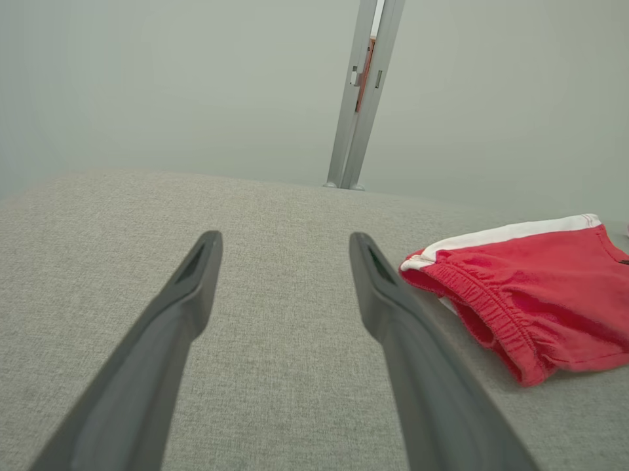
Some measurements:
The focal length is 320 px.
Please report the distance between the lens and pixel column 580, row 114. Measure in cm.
75 cm.
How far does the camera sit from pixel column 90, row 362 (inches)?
8 in.
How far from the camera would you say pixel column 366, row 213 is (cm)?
41 cm.
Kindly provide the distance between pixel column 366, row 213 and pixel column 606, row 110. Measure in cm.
72 cm.
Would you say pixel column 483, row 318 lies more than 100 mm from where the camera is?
Yes.
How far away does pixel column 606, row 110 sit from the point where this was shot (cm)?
75 cm.
